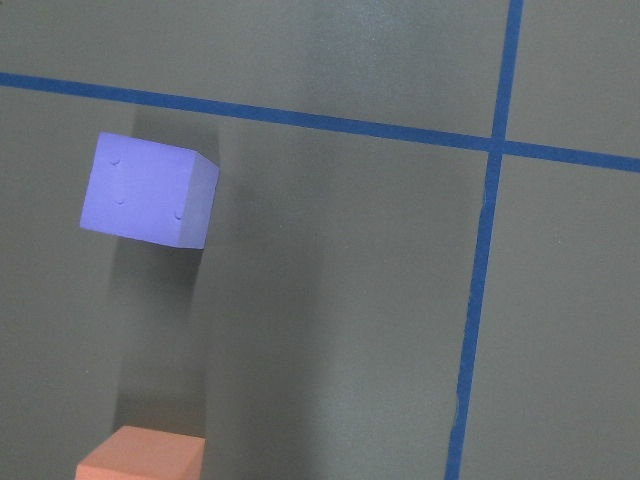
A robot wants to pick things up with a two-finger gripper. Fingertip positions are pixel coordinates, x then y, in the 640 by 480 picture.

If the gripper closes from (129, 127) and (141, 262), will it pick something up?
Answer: Yes

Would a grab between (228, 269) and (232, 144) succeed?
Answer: No

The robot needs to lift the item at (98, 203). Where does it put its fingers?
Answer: [[135, 253], [184, 139]]

